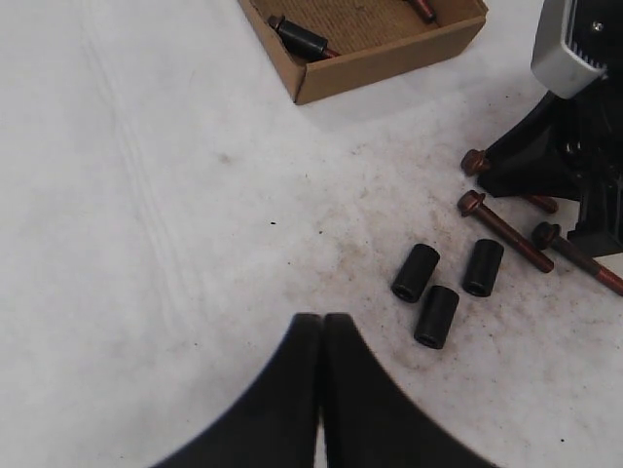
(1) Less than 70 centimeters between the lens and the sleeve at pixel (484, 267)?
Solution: yes
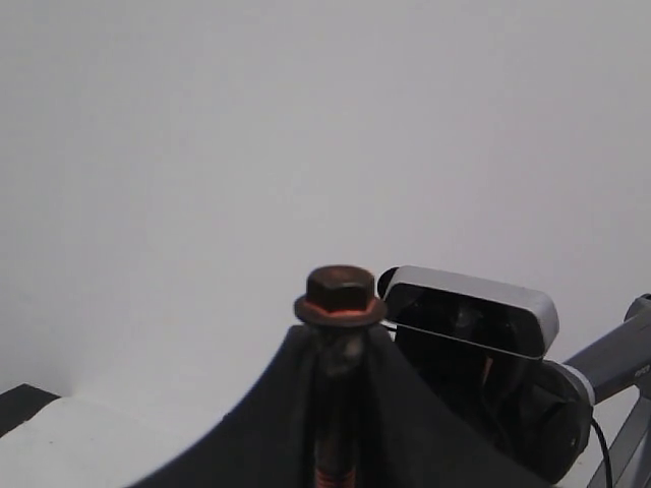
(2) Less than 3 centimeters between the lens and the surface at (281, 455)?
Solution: no
